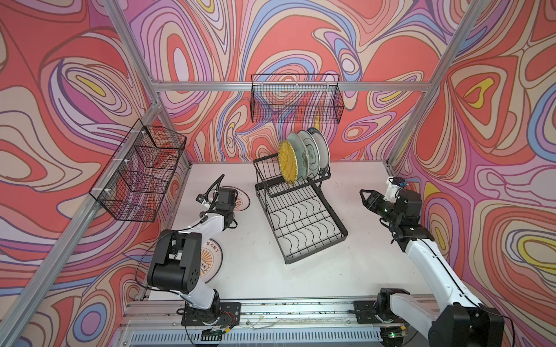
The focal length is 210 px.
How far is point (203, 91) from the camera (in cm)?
95.2
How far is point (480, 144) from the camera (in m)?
0.703
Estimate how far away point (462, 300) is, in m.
0.417
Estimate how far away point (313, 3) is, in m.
0.737
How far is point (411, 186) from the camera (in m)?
1.077
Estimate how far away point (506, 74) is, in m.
0.624
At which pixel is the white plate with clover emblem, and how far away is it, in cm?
(314, 166), 84.8 cm
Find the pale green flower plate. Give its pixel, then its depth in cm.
(297, 143), 82.5 cm
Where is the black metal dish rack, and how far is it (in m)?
(309, 222), 0.965 m
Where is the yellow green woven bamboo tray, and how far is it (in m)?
(287, 160), 0.867 m
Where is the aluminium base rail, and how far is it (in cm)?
(353, 322), 74.7 cm
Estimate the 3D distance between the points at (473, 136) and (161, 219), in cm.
130.3
